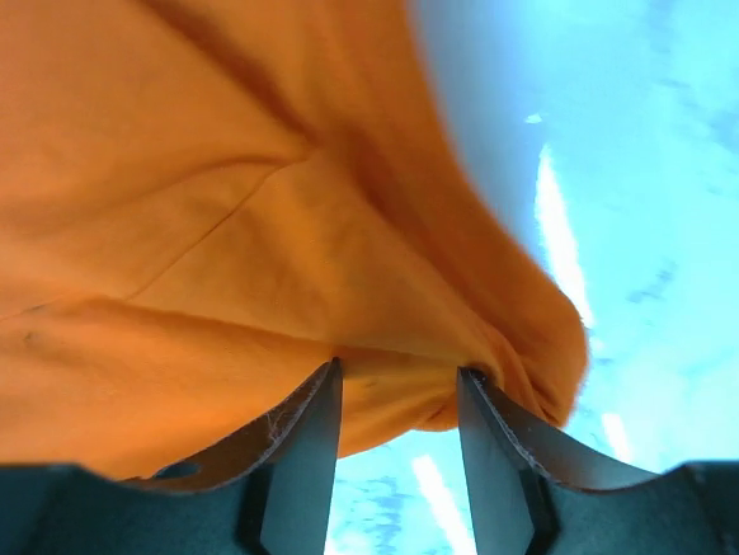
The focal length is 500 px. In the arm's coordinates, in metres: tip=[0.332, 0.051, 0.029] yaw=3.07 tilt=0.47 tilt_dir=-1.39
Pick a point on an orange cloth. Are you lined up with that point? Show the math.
Orange cloth: at (238, 203)
Where the gripper would land: (400, 363)
Error right in the image ≈ -0.049 m
Error up in the image ≈ 0.048 m
Image right, in the arm's axes = (cos(yaw), sin(yaw)) = (cos(3.07), sin(3.07)) = (-0.997, 0.072)
Image up, in the arm's axes = (-sin(yaw), cos(yaw)) = (-0.072, -0.997)
Move = error right × image right + error up × image up = -0.049 × (-0.997, 0.072) + 0.048 × (-0.072, -0.997) = (0.045, -0.051) m
New position = tip + move = (0.332, 0.051) + (0.045, -0.051) = (0.377, 0.000) m
Length of the move = √(0.045² + (-0.051)²) = 0.068 m
Lined up (within 0.02 m)? 0.068 ≥ 0.02, so no
